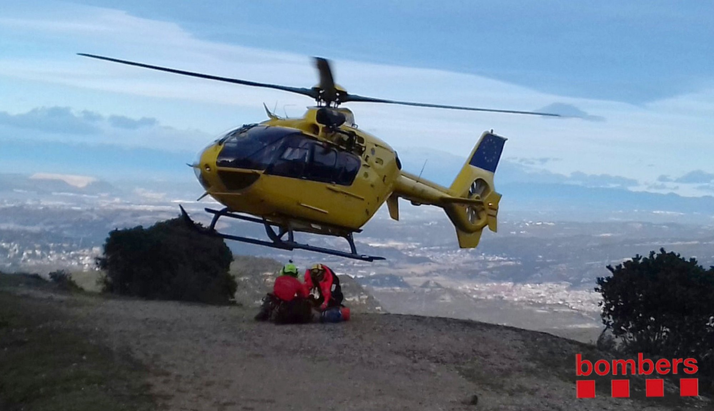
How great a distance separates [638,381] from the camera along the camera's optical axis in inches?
556

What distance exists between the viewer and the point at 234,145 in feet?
44.8

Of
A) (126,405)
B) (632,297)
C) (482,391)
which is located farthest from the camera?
(632,297)

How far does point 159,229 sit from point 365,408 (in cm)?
1695

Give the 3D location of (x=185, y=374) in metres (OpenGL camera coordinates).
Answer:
(-2.69, -2.64, -11.73)

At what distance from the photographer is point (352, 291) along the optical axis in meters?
36.1

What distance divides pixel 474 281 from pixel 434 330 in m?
49.0

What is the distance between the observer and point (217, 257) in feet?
84.9

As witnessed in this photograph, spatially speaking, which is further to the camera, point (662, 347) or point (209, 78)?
point (662, 347)

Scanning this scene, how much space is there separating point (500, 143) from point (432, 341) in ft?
28.2

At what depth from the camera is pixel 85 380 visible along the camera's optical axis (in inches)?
430

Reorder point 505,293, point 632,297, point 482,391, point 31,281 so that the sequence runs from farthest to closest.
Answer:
point 505,293
point 31,281
point 632,297
point 482,391

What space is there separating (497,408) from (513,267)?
59.2 m

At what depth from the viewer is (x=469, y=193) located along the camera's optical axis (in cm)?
1978

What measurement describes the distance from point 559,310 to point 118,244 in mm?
35155

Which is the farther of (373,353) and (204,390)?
(373,353)

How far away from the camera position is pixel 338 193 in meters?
15.1

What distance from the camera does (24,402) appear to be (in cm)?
1049

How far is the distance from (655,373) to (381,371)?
6023 mm

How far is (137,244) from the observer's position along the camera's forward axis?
78.7 ft

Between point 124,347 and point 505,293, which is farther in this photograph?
point 505,293

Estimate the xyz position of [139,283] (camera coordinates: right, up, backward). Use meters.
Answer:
(-6.90, -2.48, -23.75)

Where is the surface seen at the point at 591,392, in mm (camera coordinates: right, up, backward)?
(3995, -3199, -12797)
